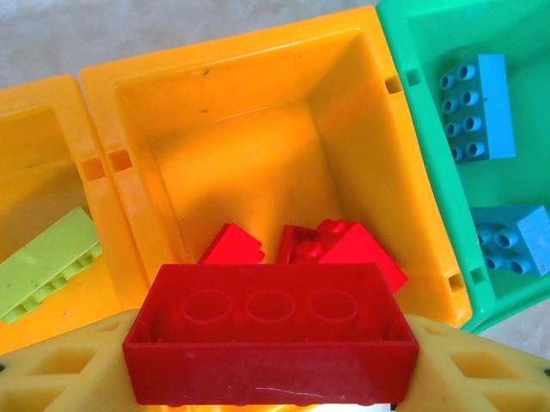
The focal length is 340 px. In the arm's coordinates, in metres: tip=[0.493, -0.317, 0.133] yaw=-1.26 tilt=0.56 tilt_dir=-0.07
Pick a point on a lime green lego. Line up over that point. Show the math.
Lime green lego: pixel (33, 274)
Where the gripper would land: (272, 332)
Gap right in the picture ≈ -0.092 m
Gap up in the picture ≈ 0.008 m
Picture right, in the arm's axes = (cos(yaw), sin(yaw)) = (cos(-1.26), sin(-1.26)) = (0.306, -0.952)
Picture up, in the arm's axes = (-sin(yaw), cos(yaw)) = (0.952, 0.306)
Move = gap right × picture right + gap up × picture up = -0.092 × (0.306, -0.952) + 0.008 × (0.952, 0.306) = (-0.021, 0.090) m
Target = tip + move = (0.493, -0.317) + (-0.021, 0.090) = (0.472, -0.227) m
Distance to move = √((-0.021)² + 0.090²) = 0.092 m
Lined up already (within 0.02 m)? 0.092 ≥ 0.02, so no
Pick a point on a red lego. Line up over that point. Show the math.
Red lego: pixel (222, 334)
Where the gripper would land: (272, 332)
Gap right in the picture ≈ -0.015 m
Gap up in the picture ≈ 0.004 m
Picture right, in the arm's axes = (cos(yaw), sin(yaw)) = (cos(-1.26), sin(-1.26)) = (0.306, -0.952)
Picture up, in the arm's axes = (-sin(yaw), cos(yaw)) = (0.952, 0.306)
Move = gap right × picture right + gap up × picture up = -0.015 × (0.306, -0.952) + 0.004 × (0.952, 0.306) = (-0.001, 0.016) m
Target = tip + move = (0.493, -0.317) + (-0.001, 0.016) = (0.492, -0.301) m
Distance to move = √((-0.001)² + 0.016²) = 0.016 m
Lined up already (within 0.02 m)? 0.016 < 0.02, so yes
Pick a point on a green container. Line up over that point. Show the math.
Green container: pixel (434, 34)
Where the gripper would land: (272, 332)
Gap right in the picture ≈ 0.097 m
Gap up in the picture ≈ 0.129 m
Picture right, in the arm's axes = (cos(yaw), sin(yaw)) = (cos(-1.26), sin(-1.26)) = (0.306, -0.952)
Picture up, in the arm's axes = (-sin(yaw), cos(yaw)) = (0.952, 0.306)
Move = gap right × picture right + gap up × picture up = 0.097 × (0.306, -0.952) + 0.129 × (0.952, 0.306) = (0.152, -0.053) m
Target = tip + move = (0.493, -0.317) + (0.152, -0.053) = (0.645, -0.370) m
Distance to move = √(0.152² + (-0.053)²) = 0.161 m
Lined up already (within 0.02 m)? 0.161 ≥ 0.02, so no
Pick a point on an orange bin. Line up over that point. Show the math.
Orange bin: pixel (262, 130)
Where the gripper would land: (272, 332)
Gap right in the picture ≈ 0.019 m, ignoring height (the point only appears left of the landing spot because of the viewpoint)
Gap up in the picture ≈ 0.088 m
Picture right, in the arm's axes = (cos(yaw), sin(yaw)) = (cos(-1.26), sin(-1.26)) = (0.306, -0.952)
Picture up, in the arm's axes = (-sin(yaw), cos(yaw)) = (0.952, 0.306)
Move = gap right × picture right + gap up × picture up = 0.019 × (0.306, -0.952) + 0.088 × (0.952, 0.306) = (0.090, 0.009) m
Target = tip + move = (0.493, -0.317) + (0.090, 0.009) = (0.583, -0.308) m
Distance to move = √(0.090² + 0.009²) = 0.090 m
Lined up already (within 0.02 m)? 0.090 ≥ 0.02, so no
